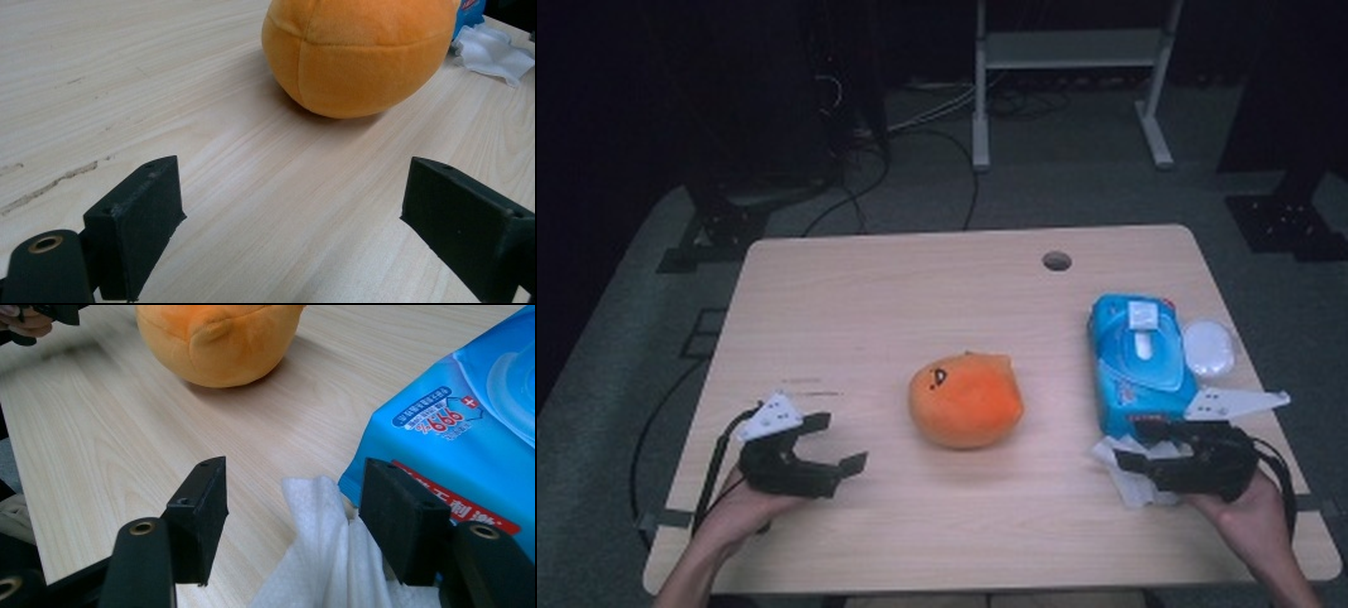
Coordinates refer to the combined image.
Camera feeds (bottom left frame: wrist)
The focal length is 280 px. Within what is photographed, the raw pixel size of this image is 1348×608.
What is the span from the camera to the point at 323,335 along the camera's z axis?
291mm

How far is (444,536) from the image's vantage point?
6.8 centimetres

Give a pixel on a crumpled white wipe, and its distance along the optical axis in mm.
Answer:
(328,556), 132 mm

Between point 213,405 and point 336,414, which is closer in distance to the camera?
point 336,414

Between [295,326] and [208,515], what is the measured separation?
199mm

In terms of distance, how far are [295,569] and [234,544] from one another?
0.042m

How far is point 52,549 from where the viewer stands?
19.0cm

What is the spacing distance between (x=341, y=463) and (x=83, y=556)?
0.608ft

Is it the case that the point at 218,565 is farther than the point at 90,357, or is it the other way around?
the point at 90,357

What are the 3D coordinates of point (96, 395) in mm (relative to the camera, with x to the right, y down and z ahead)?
(-189, -68, 302)

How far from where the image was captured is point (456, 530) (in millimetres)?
64

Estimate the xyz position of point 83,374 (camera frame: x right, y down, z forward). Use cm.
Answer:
(-22.6, -10.0, 33.5)

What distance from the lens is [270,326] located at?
20.6 cm

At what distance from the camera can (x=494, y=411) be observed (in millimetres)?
124

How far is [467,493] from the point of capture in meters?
0.104

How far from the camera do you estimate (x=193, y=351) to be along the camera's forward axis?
20.3 centimetres

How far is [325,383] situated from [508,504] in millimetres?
173

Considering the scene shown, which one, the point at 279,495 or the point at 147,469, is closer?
the point at 279,495
